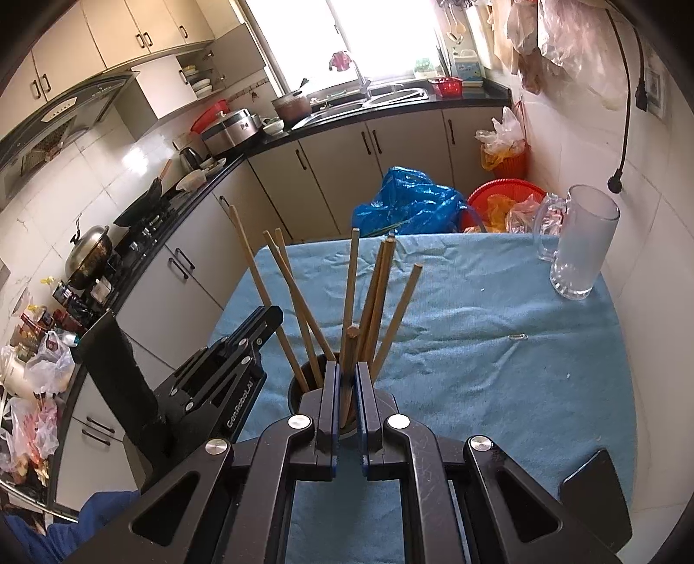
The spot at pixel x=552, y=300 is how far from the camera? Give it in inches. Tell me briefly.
Roughly 12 inches.
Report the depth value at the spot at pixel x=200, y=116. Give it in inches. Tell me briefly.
51 inches or so.
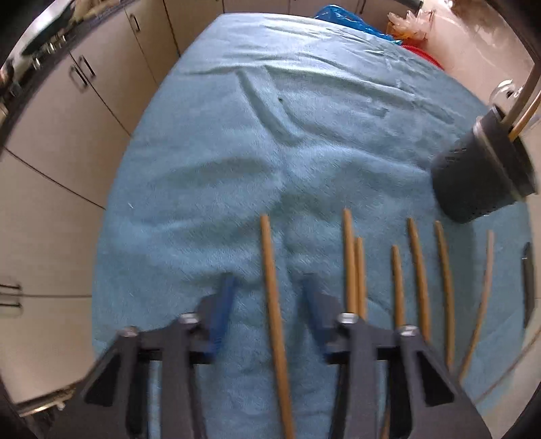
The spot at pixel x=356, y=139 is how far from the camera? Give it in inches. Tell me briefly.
Roughly 6 inches.
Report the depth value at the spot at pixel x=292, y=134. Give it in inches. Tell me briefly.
6 inches or so.
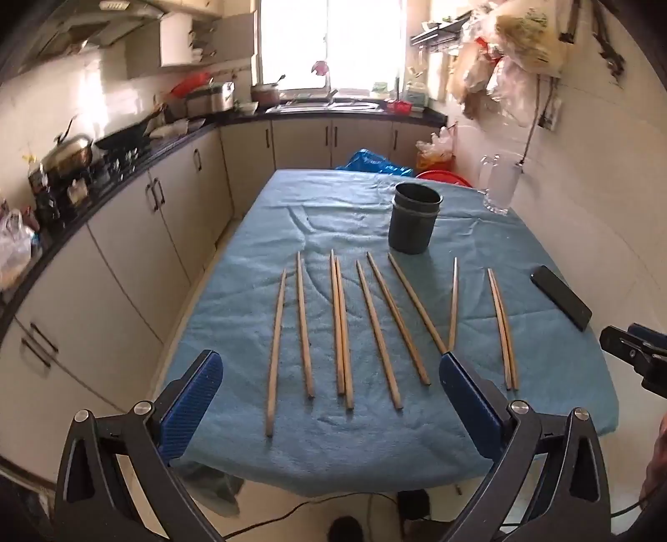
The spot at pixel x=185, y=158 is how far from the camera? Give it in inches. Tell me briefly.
Roughly 41 inches.
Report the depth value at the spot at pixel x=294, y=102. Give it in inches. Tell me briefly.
64 inches or so.
